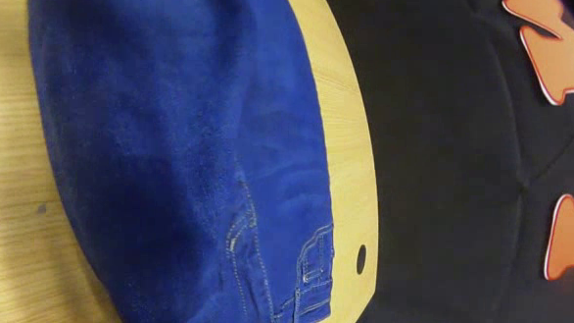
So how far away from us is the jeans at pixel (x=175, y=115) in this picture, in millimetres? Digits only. 151
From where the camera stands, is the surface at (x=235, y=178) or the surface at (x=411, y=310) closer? surface at (x=235, y=178)
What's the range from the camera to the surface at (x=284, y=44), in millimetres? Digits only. 314
